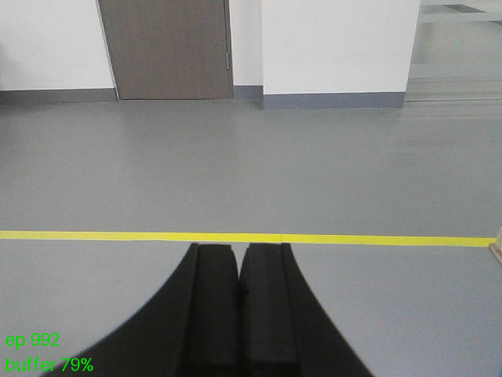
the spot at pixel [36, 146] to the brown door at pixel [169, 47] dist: 4 feet
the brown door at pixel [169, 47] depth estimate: 9 feet
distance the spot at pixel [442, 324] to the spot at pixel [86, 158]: 6 feet
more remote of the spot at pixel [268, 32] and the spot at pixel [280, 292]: the spot at pixel [268, 32]
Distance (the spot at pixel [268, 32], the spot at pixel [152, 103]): 3 feet
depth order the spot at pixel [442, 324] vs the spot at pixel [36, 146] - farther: the spot at pixel [36, 146]
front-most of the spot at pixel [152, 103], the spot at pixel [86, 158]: the spot at pixel [86, 158]
